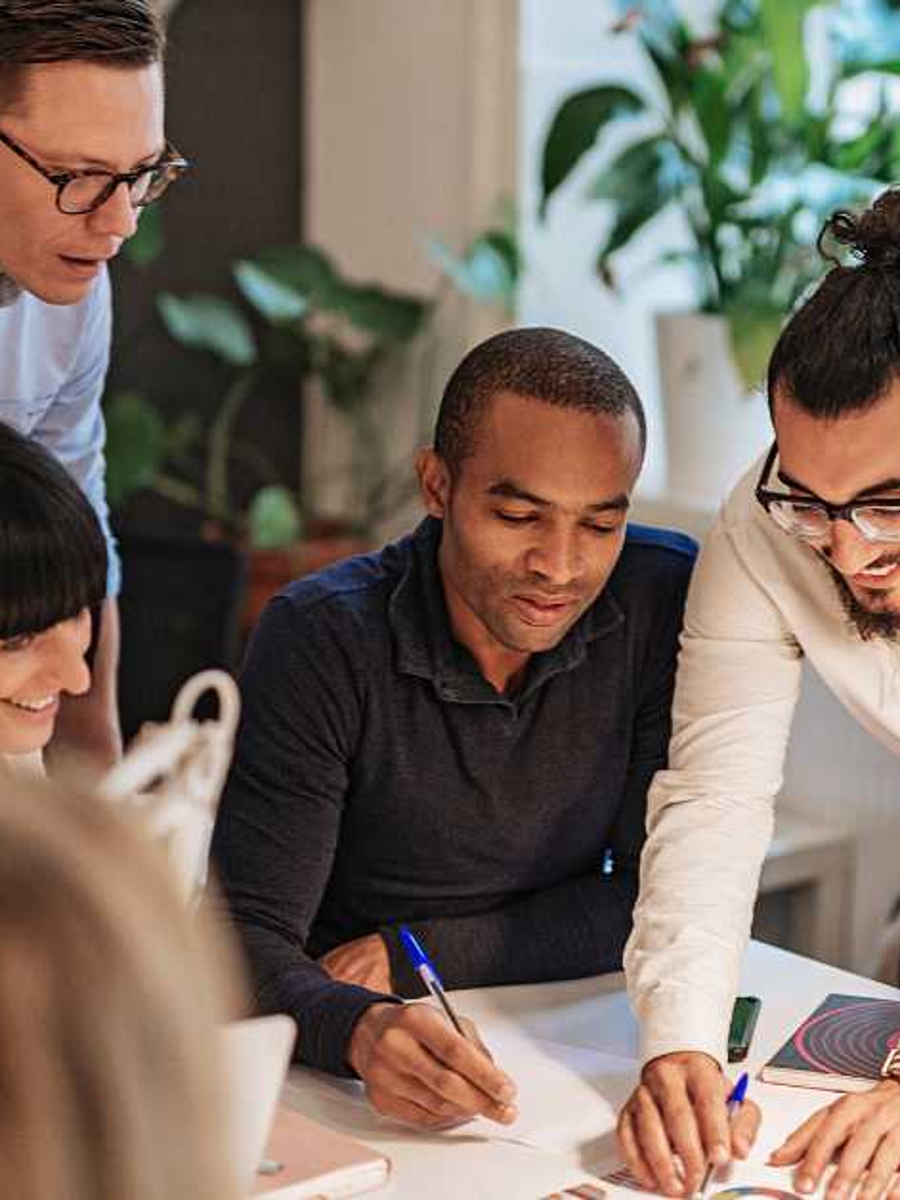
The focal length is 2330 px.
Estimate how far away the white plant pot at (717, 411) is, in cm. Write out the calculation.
Edges: (701, 312), (711, 512)
Physical span: about 32.6 cm
Span in the image = sqrt((711 - 701)^2 + (512 - 312)^2) = 200 px
Depth = focal length * physical span / span in the image = 2330 * 32.6 / 200 = 379.8 cm
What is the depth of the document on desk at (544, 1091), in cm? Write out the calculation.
Edges: (477, 1028), (625, 1063)
Physical span: about 12.7 cm
Span in the image = sqrt((625 - 477)^2 + (1063 - 1028)^2) = 152 px
Depth = focal length * physical span / span in the image = 2330 * 12.7 / 152 = 194.7 cm
